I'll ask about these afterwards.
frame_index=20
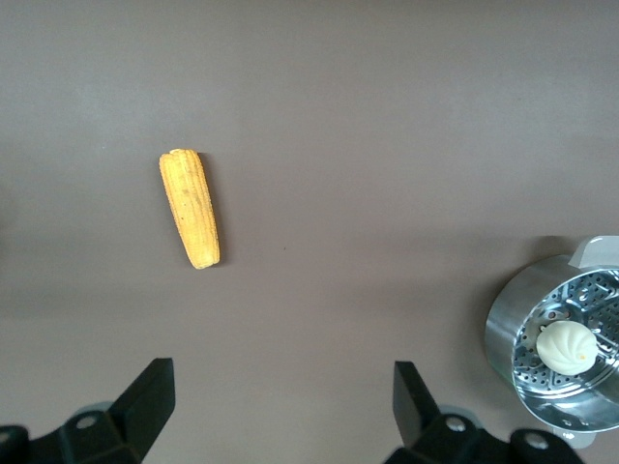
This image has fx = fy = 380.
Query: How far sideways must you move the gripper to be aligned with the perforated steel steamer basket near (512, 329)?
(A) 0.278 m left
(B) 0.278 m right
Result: B
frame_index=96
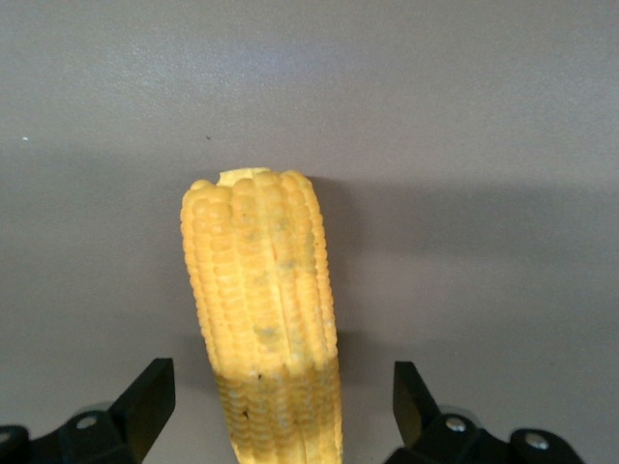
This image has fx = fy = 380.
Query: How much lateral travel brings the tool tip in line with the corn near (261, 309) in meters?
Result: 0.006 m left.
